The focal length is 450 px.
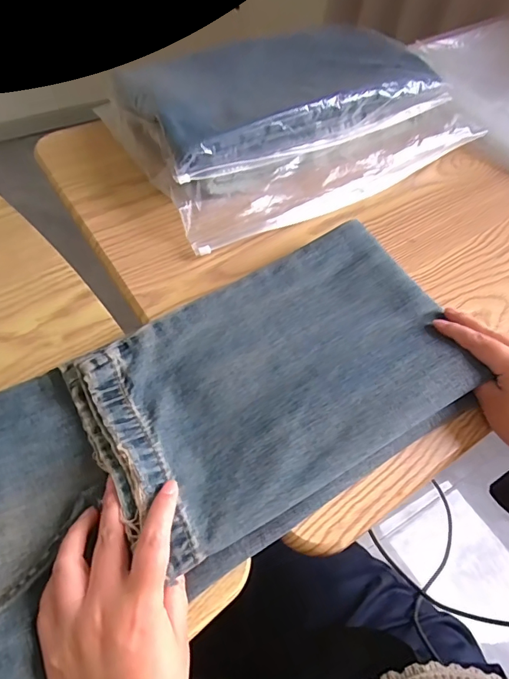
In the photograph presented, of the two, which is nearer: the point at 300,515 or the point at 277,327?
the point at 300,515

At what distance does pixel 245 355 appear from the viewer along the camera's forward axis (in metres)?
0.396

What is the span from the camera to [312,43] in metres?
0.629

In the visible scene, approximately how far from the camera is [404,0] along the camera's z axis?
47.96 inches

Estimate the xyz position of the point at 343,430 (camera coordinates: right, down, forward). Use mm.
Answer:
(67, 69, 337)

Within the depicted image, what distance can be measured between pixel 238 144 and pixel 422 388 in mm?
315

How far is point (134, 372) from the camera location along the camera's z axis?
37.1 cm

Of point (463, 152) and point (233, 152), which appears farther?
point (463, 152)

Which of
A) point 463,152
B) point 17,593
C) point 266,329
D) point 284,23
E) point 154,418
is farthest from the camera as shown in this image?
point 284,23

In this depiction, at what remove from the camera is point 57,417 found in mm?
359

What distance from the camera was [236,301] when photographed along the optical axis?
1.373ft

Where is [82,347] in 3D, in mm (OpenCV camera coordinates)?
(-157, 7, 408)

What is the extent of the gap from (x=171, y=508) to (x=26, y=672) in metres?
0.119

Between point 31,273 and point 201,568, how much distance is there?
0.328 meters

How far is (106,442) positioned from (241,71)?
484mm

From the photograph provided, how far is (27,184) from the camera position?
0.610 metres

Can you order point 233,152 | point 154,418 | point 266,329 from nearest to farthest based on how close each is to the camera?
point 154,418 < point 266,329 < point 233,152

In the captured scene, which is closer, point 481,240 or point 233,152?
point 233,152

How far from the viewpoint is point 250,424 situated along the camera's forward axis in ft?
1.136

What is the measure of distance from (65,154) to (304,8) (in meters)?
1.267

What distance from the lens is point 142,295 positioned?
0.439 meters

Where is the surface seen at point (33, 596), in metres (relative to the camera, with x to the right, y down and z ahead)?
(-0.141, 0.164, 0.284)

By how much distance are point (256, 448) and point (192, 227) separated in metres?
0.251
